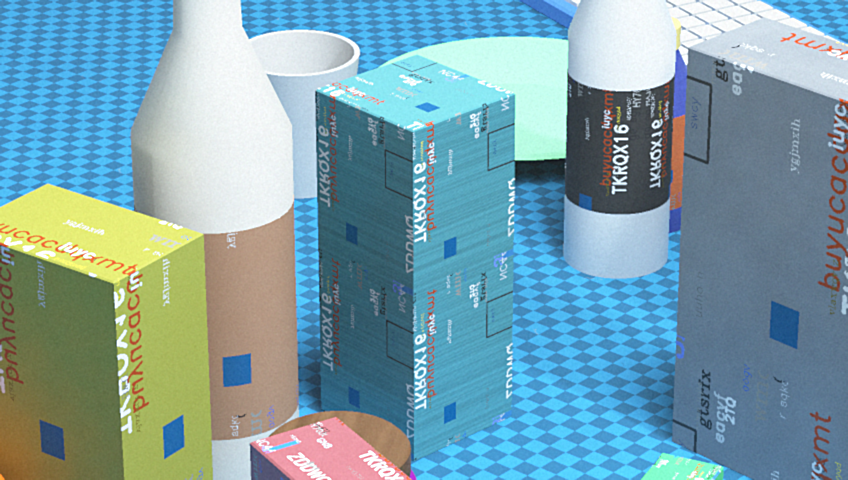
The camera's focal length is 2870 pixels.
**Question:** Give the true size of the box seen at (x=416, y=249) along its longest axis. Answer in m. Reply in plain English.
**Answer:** About 0.20 metres.

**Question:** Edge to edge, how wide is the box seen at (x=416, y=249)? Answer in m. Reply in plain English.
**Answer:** That'd be about 0.10 metres.

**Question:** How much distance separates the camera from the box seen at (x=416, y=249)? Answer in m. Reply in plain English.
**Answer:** Roughly 1.39 metres.

